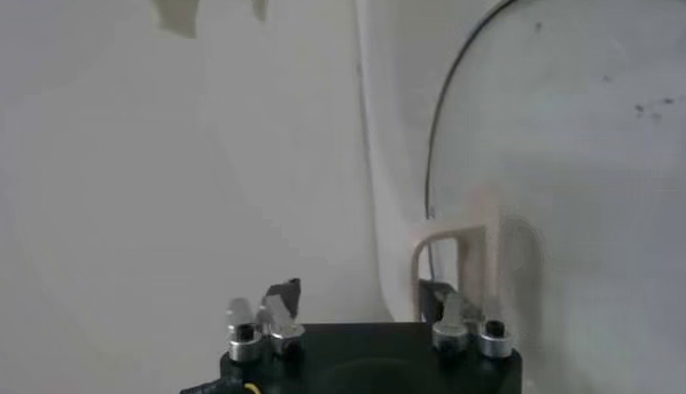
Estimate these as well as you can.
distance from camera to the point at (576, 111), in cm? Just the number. 15.2
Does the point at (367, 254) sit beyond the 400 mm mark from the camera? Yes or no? yes
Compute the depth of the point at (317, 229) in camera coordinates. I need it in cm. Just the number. 60.3
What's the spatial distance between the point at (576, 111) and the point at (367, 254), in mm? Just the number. 491
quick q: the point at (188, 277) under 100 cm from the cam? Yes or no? yes
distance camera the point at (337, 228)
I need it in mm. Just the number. 607
